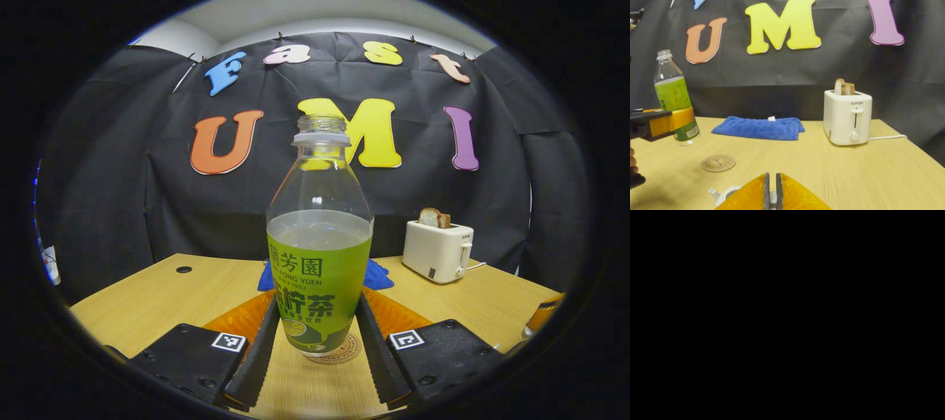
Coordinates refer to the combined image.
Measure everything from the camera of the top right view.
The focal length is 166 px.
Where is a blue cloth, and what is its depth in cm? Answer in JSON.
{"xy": [758, 127], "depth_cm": 66.2}
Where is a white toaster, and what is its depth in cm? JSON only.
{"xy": [847, 117], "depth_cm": 43.8}
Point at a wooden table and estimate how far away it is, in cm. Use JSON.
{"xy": [804, 160], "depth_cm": 40.3}
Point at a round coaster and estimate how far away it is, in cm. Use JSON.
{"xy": [718, 163], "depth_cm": 39.5}
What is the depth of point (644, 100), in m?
1.030
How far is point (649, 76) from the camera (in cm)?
104.6
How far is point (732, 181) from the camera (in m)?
0.321
